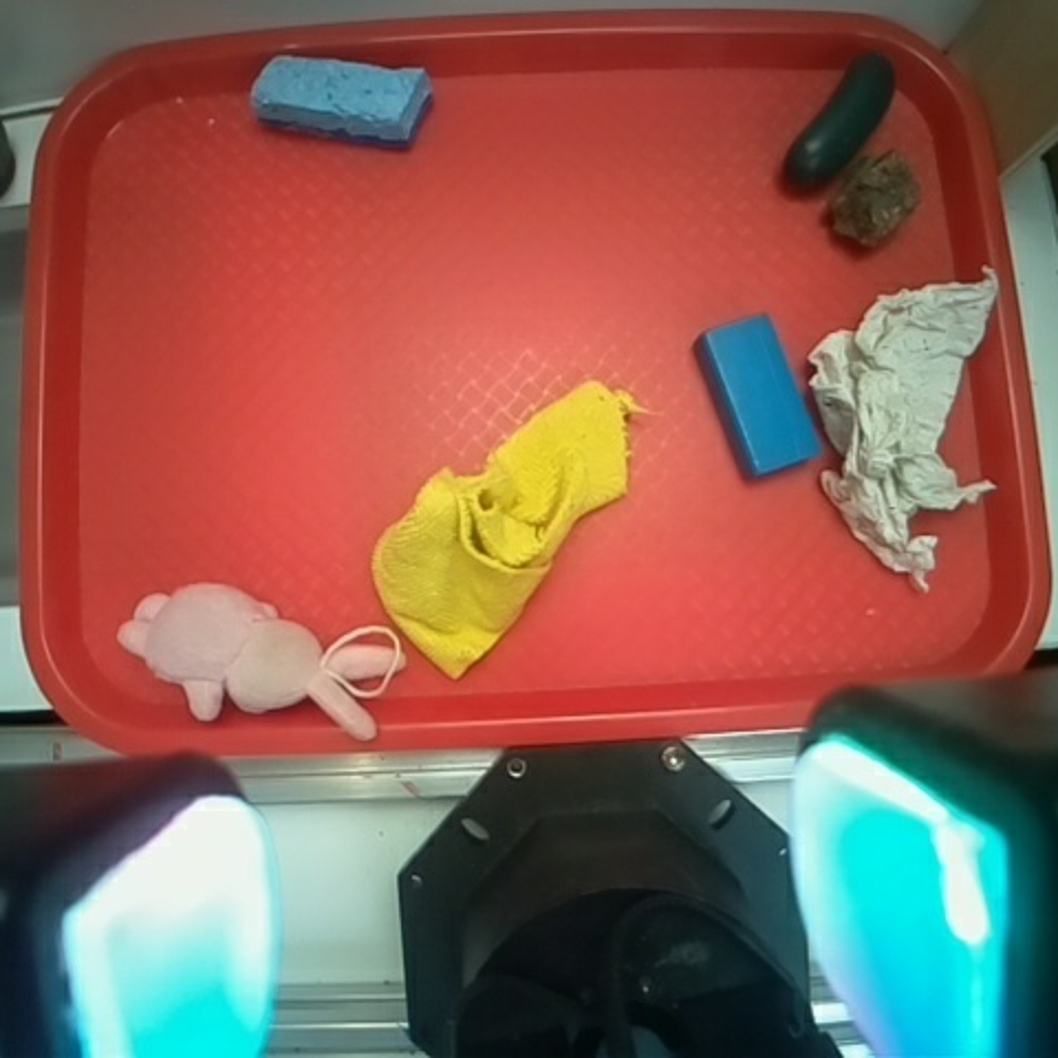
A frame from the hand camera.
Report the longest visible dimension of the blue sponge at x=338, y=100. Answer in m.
My estimate is 0.076 m.
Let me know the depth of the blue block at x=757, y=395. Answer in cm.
Its depth is about 29.9 cm.
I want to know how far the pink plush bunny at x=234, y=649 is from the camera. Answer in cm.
The camera is 27.5 cm from the pink plush bunny at x=234, y=649.
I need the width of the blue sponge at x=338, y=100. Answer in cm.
Roughly 3.1 cm.
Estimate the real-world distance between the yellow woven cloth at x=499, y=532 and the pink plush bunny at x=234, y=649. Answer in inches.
~4.3 in
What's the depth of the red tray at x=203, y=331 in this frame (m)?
The depth is 0.307 m.
